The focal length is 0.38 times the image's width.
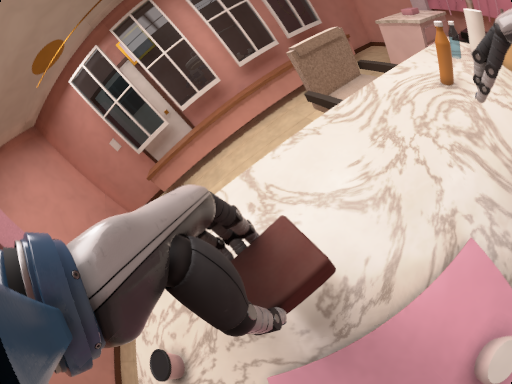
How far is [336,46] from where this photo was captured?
3.479ft

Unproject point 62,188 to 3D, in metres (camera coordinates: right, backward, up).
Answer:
(-3.258, -2.060, 0.059)

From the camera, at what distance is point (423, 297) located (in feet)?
0.605

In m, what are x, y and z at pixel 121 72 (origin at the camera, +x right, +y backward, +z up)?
(-1.914, -1.884, 1.701)

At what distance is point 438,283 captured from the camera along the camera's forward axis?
0.588 feet

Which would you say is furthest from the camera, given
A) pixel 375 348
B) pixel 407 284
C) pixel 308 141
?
pixel 308 141

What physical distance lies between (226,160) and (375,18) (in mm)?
3949

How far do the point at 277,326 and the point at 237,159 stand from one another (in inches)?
96.06

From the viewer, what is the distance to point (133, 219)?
8.0cm

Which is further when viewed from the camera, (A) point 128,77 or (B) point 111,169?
(B) point 111,169

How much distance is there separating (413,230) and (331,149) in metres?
0.332

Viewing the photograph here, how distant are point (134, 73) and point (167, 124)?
1034mm

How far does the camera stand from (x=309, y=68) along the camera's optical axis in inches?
44.60

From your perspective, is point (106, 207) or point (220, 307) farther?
point (106, 207)

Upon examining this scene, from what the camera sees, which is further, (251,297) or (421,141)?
(421,141)

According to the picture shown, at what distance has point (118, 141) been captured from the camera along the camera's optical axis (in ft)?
8.603

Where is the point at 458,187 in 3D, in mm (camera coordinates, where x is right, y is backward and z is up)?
(423, -241, 9)

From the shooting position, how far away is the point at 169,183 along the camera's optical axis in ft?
9.700

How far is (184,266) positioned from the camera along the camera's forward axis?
0.295 ft

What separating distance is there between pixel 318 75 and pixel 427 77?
0.864 m

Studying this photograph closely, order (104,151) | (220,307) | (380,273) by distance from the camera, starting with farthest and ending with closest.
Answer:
(104,151), (380,273), (220,307)

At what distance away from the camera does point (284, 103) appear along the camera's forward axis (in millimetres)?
2849

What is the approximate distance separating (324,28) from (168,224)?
3.977 m
